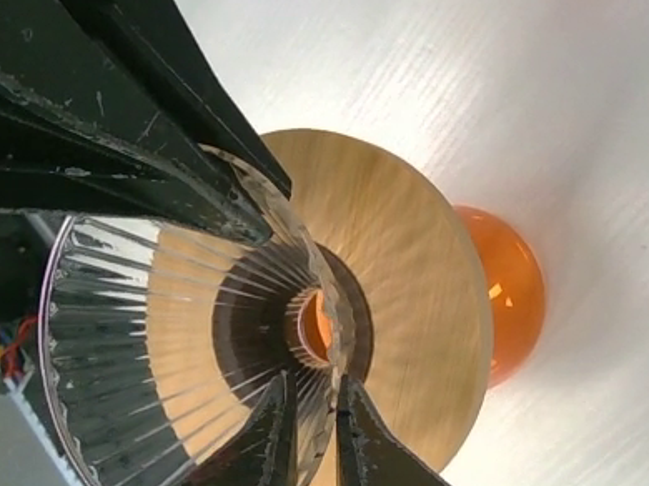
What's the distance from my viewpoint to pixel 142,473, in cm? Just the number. 19.4
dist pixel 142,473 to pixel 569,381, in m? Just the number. 0.187
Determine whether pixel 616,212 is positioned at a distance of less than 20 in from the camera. yes
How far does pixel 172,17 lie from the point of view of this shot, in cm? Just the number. 12.6
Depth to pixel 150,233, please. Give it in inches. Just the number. 8.1
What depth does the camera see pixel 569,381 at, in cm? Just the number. 28.2
